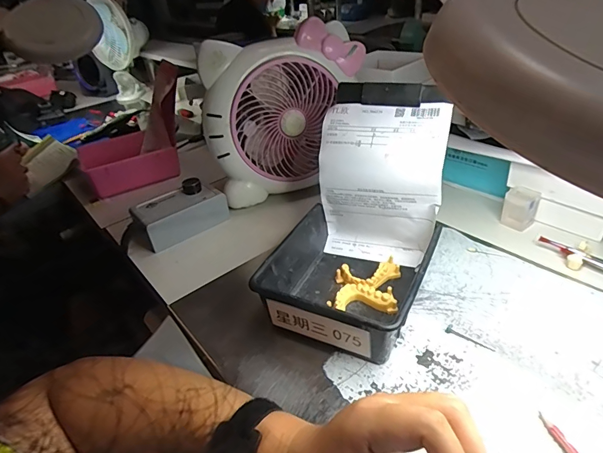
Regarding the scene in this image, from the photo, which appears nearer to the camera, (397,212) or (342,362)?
(342,362)

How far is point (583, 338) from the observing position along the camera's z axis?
0.391 metres

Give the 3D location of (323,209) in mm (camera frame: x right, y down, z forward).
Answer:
(29, -22, 530)

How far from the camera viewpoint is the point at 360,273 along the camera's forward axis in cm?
50.7

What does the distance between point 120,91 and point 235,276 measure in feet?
3.625

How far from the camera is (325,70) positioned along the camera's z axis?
622 millimetres

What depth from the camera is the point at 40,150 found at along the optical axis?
2.858 feet

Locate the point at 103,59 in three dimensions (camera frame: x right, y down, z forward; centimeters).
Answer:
(-68.2, -57.3, 136.9)

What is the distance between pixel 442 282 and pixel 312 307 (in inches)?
7.32

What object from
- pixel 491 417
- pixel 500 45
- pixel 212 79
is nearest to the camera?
pixel 500 45

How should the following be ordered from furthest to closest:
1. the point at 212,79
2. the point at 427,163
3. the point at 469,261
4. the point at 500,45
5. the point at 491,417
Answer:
1. the point at 212,79
2. the point at 469,261
3. the point at 427,163
4. the point at 491,417
5. the point at 500,45

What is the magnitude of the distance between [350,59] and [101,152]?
1.675 ft

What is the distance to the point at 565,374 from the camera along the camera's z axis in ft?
1.187

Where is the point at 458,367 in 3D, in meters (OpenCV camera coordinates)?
(0.150, 0.135, 0.380)

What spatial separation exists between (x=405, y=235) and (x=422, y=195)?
64 millimetres

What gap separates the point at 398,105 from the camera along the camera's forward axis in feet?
1.523

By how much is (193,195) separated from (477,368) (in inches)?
18.26

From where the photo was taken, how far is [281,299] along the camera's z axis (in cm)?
39.6

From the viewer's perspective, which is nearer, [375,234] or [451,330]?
[451,330]

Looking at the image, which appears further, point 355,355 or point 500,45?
point 355,355

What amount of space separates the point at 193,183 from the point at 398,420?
49.8cm

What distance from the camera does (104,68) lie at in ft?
4.448

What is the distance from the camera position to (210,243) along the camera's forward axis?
625mm
